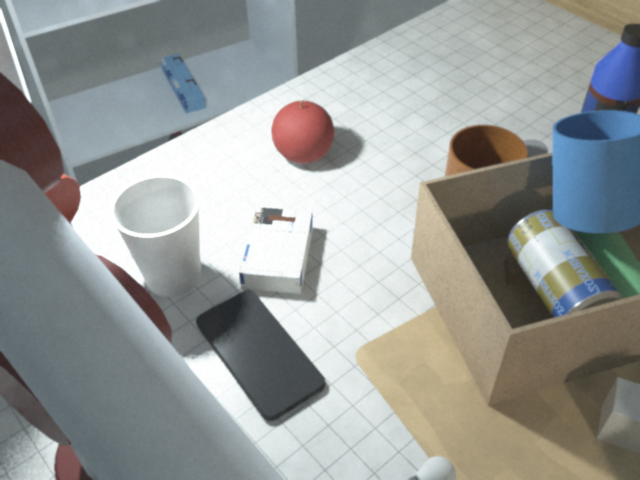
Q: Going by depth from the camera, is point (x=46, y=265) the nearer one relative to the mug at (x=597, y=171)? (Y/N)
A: Y
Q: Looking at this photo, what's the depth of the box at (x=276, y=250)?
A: 31.2 inches
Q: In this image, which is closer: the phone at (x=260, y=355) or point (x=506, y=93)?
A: The phone at (x=260, y=355)
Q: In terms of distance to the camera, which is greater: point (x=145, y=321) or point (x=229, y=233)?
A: Point (x=229, y=233)
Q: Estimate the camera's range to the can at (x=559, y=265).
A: 27.4 inches
